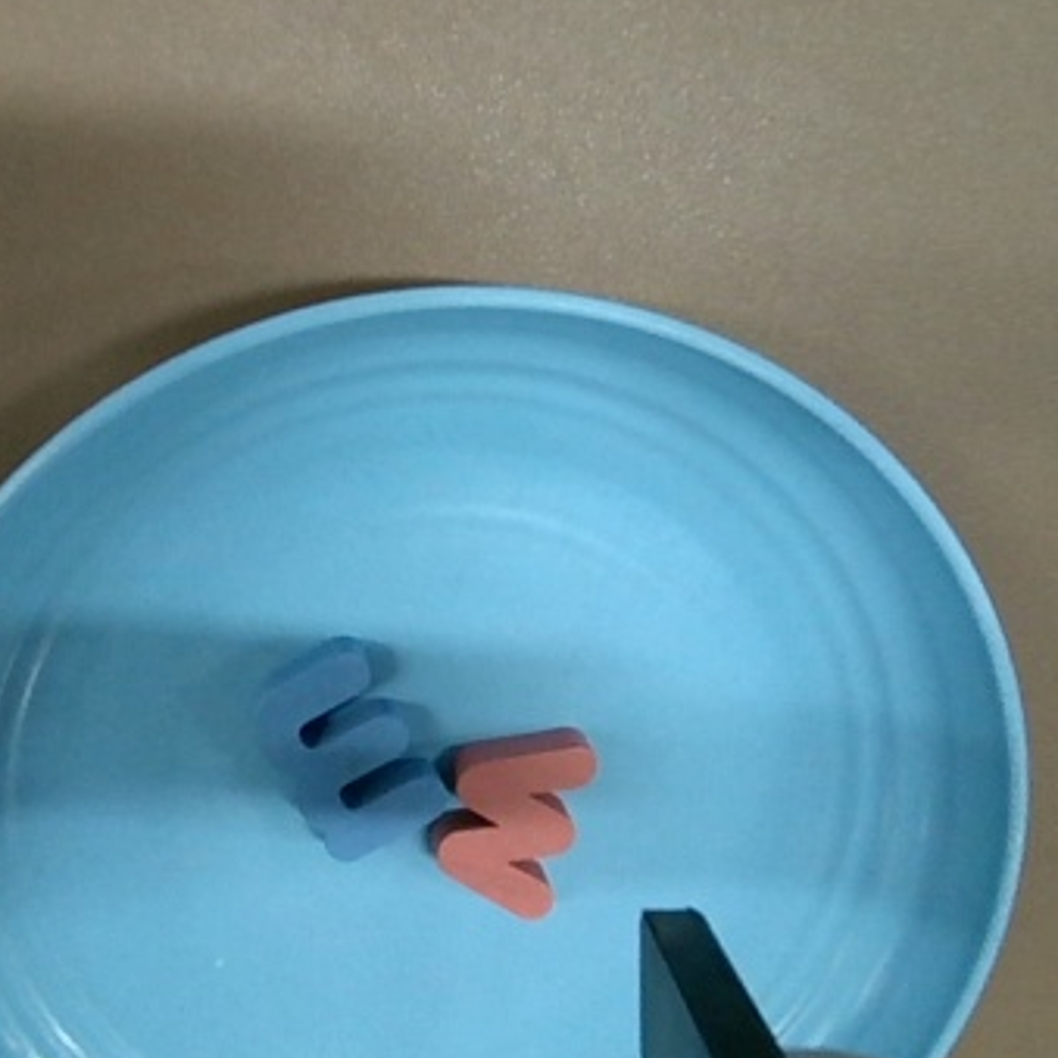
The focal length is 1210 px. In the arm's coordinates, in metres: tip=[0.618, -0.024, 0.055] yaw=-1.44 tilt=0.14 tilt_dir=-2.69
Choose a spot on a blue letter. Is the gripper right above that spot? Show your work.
Blue letter: pixel (351, 753)
Where the gripper would land: (287, 765)
Offset right in the image ≈ 0.010 m
Offset up in the image ≈ 0.002 m
Image right, in the arm's axes = (cos(yaw), sin(yaw)) = (cos(-1.44), sin(-1.44)) = (0.130, -0.991)
Image up, in the arm's axes = (-sin(yaw), cos(yaw)) = (0.991, 0.130)
Move = offset right * image right + offset up * image up = 0.010 * (0.130, -0.991) + 0.002 * (0.991, 0.130) = (0.003, -0.010) m
New position = tip + move = (0.618, -0.024) + (0.003, -0.010) = (0.621, -0.034) m
Length of the move = sqrt(0.003^2 + (-0.010)^2) = 0.010 m
Lined up (within 0.02 m)? 0.010 < 0.02, so yes
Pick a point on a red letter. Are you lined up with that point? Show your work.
Red letter: pixel (510, 819)
Where the gripper would land: (287, 765)
Offset right in the image ≈ 0.039 m
Offset up in the image ≈ -0.012 m
Image right, in the arm's axes = (cos(yaw), sin(yaw)) = (cos(-1.44), sin(-1.44)) = (0.130, -0.991)
Image up, in the arm's axes = (-sin(yaw), cos(yaw)) = (0.991, 0.130)
Move = offset right * image right + offset up * image up = 0.039 * (0.130, -0.991) + (-0.012) * (0.991, 0.130) = (-0.007, -0.040) m
New position = tip + move = (0.618, -0.024) + (-0.007, -0.040) = (0.611, -0.064) m
Length of the move = sqrt((-0.007)^2 + (-0.040)^2) = 0.041 m
Lined up (within 0.02 m)? 0.041 >= 0.02, so no
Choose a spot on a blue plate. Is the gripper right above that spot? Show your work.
Blue plate: pixel (769, 547)
Where the gripper would land: (287, 765)
Offset right in the image ≈ 0.083 m
Offset up in the image ≈ 0.036 m
Image right, in the arm's axes = (cos(yaw), sin(yaw)) = (cos(-1.44), sin(-1.44)) = (0.130, -0.991)
Image up, in the arm's axes = (-sin(yaw), cos(yaw)) = (0.991, 0.130)
Move = offset right * image right + offset up * image up = 0.083 * (0.130, -0.991) + 0.036 * (0.991, 0.130) = (0.046, -0.078) m
New position = tip + move = (0.618, -0.024) + (0.046, -0.078) = (0.664, -0.102) m
Length of the move = sqrt(0.046^2 + (-0.078)^2) = 0.091 m
Lined up (within 0.02 m)? 0.091 >= 0.02, so no
